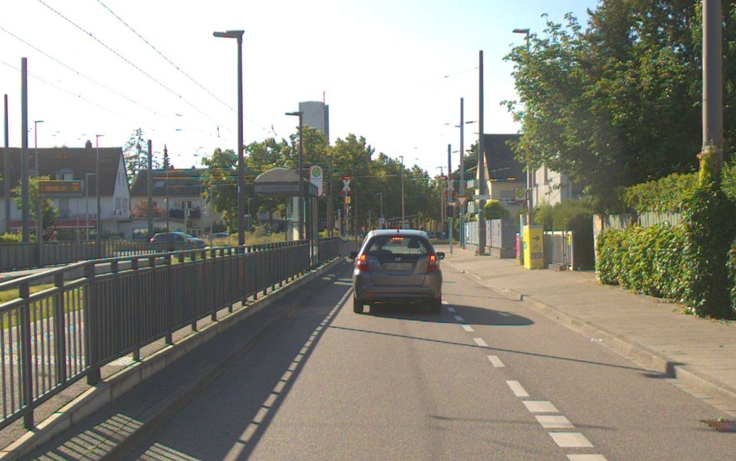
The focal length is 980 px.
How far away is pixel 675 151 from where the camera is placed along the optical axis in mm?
23609

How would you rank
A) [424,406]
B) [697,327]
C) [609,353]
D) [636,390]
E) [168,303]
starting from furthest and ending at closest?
[697,327]
[609,353]
[168,303]
[636,390]
[424,406]

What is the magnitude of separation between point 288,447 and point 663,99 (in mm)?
18090

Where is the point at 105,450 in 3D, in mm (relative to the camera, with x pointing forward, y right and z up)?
(6454, -1708, -1361)

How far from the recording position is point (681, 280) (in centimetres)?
1780

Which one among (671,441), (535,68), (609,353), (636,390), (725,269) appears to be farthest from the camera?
(535,68)

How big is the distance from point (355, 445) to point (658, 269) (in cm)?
1363

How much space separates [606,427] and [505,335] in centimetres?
669

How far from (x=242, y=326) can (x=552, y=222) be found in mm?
23436

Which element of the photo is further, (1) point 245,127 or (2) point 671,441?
(1) point 245,127

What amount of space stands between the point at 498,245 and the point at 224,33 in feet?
111

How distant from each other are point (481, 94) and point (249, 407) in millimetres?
47343

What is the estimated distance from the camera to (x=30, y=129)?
55432mm

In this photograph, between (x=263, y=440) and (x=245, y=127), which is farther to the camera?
(x=245, y=127)

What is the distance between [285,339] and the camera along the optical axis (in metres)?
13.7

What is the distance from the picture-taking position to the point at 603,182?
25.3 meters

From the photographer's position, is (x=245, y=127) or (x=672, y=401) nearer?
(x=672, y=401)

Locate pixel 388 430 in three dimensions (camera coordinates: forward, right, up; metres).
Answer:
(7.43, 0.16, -1.45)

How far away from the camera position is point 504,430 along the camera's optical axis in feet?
24.9

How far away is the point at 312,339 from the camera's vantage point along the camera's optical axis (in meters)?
13.8

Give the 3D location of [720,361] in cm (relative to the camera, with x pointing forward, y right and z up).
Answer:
(1045, 382, -135)

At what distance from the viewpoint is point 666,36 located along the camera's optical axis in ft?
83.7

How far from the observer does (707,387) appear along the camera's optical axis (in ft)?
30.9
